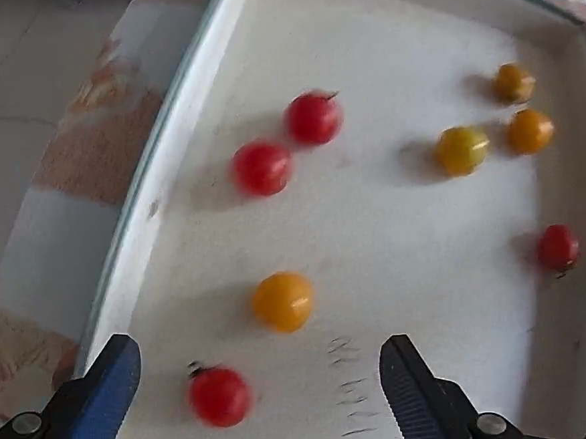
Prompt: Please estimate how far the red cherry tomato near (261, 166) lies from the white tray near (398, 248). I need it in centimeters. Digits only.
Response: 6.4

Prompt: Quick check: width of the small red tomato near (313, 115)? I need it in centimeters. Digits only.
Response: 2.4

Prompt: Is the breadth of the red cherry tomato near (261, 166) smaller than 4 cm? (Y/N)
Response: Y

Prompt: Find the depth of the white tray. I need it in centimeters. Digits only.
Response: 16.0

